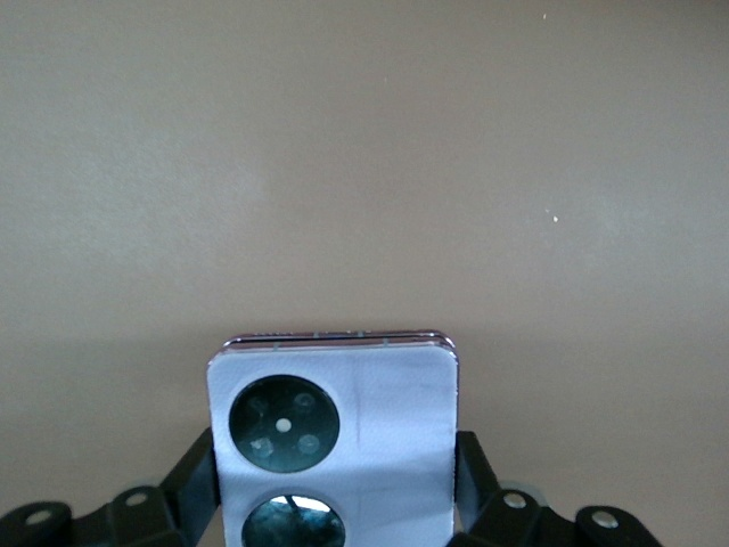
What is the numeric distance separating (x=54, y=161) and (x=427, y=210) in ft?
0.666

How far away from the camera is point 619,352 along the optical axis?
0.309 meters

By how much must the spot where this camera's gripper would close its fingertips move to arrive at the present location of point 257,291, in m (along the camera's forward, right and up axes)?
(0.084, -0.052, 0.055)

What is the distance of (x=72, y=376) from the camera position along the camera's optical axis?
227mm

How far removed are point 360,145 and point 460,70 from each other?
0.082 m

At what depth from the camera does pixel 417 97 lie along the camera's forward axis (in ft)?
0.881

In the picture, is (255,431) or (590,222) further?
(590,222)

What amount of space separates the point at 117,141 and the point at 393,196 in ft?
0.500

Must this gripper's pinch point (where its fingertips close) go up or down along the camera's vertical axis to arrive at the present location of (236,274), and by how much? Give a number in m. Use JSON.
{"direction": "up", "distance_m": 0.065}

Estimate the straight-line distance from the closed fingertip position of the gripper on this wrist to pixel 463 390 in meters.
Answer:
0.136

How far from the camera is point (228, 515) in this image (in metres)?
0.136

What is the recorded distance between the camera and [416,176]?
0.884 ft

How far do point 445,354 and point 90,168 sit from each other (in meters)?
0.208

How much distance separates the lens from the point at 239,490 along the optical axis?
0.134 m

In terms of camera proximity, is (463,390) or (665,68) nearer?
(463,390)

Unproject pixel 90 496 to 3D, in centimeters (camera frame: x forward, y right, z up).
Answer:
(23.0, -14.6, -11.4)

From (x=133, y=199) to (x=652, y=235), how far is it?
1.104ft

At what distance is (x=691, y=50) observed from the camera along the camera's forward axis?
316 millimetres

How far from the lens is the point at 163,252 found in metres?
0.236

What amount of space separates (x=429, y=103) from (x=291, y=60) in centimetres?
8.6

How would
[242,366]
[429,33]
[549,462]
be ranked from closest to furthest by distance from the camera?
[242,366], [429,33], [549,462]

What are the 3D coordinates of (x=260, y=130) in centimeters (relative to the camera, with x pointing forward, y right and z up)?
(24.6, -6.0, 8.3)

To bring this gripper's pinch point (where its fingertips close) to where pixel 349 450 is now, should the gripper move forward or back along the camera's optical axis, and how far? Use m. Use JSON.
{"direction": "back", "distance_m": 0.031}

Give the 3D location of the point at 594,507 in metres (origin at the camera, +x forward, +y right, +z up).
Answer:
(0.105, 0.054, -0.055)

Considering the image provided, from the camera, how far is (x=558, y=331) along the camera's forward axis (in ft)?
0.973

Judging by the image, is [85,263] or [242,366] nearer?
[242,366]

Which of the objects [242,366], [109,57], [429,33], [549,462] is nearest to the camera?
[242,366]
